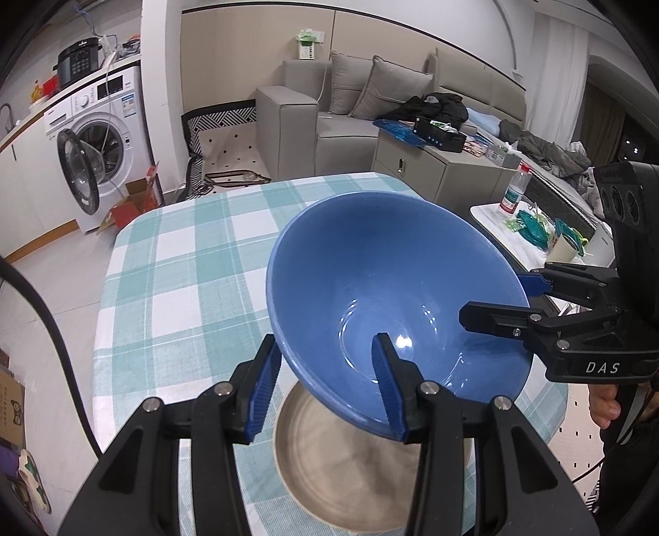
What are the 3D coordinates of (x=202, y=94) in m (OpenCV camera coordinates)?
(-0.840, -1.203, 1.223)

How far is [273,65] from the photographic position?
124.6 centimetres

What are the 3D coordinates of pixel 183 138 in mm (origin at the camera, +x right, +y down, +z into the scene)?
(-931, -871, 1262)

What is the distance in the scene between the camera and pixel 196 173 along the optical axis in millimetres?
1415

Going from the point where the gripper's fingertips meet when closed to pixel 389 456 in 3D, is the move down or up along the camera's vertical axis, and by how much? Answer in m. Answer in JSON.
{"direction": "down", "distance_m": 0.143}

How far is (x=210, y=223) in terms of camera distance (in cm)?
42.9

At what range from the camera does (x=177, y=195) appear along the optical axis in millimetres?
1174

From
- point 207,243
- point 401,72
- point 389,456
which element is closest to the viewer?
point 389,456

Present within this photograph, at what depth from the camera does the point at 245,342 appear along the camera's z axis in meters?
0.285

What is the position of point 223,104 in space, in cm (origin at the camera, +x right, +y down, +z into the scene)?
(-70.3, -114.6, 131.7)

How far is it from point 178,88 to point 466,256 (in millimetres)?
1753

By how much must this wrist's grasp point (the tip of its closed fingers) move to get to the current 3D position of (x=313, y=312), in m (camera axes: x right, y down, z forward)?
(-0.009, -0.011, 0.025)

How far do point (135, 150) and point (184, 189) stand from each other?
1.248 ft

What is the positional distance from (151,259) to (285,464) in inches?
14.69

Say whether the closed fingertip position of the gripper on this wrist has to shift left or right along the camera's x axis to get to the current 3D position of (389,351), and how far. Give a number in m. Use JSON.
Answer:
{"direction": "right", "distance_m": 0.026}

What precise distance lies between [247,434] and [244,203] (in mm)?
480

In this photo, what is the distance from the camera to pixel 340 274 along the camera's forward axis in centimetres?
18.4

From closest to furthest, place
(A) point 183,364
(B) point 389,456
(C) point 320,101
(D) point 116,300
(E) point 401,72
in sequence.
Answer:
(B) point 389,456
(A) point 183,364
(D) point 116,300
(E) point 401,72
(C) point 320,101

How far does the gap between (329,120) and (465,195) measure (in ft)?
2.943

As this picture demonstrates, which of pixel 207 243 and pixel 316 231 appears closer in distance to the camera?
pixel 316 231

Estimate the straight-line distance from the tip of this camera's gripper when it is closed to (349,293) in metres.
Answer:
0.065

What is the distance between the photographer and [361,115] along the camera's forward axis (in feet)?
4.452

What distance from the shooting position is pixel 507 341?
0.438ft

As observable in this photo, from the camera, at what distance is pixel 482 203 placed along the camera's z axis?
0.890 m

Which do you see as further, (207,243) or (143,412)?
(207,243)

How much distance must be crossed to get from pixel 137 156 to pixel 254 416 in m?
1.417

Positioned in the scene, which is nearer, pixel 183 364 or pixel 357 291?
pixel 357 291
